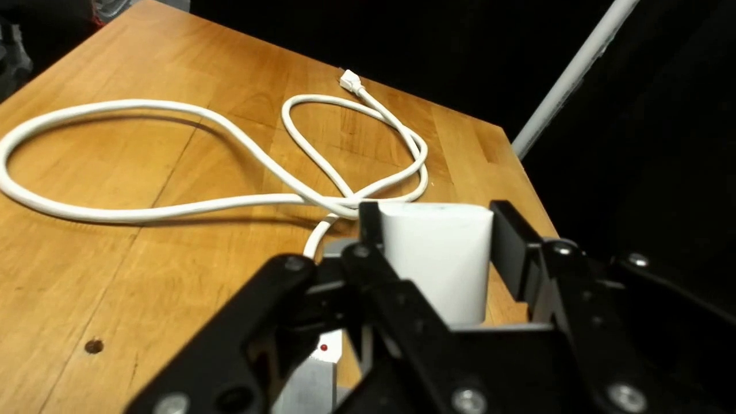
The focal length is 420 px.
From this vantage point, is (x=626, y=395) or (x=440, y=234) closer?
(x=626, y=395)

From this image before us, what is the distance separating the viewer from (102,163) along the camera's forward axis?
0.34 m

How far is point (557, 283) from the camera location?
100 mm

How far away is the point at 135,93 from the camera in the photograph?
0.43 m

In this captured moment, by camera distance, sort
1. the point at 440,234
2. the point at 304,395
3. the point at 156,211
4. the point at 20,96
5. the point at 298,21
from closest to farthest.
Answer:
the point at 440,234 → the point at 304,395 → the point at 156,211 → the point at 20,96 → the point at 298,21

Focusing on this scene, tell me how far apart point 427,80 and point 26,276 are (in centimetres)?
67.6

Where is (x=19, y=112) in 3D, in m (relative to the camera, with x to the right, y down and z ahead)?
(-0.288, -0.079, 0.348)

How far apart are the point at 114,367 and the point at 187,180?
0.567 ft

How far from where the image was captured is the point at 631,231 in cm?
59.3

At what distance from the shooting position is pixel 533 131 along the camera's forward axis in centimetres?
81.4

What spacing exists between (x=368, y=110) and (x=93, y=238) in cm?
38.3

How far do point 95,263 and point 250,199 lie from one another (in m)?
0.11

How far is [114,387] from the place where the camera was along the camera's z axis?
23.3cm

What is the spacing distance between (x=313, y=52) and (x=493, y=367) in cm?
73.3

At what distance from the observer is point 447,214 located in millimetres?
149

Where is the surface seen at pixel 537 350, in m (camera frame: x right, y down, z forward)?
(0.035, 0.029, 0.088)

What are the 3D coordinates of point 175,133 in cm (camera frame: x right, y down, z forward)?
(-18.7, -7.3, 40.6)

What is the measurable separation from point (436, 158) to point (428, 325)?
505mm

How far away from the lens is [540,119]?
808mm

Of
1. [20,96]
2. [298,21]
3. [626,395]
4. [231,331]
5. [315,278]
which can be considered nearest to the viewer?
[626,395]

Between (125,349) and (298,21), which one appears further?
(298,21)

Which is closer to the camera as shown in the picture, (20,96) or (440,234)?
(440,234)

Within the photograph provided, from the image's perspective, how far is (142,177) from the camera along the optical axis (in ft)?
1.15
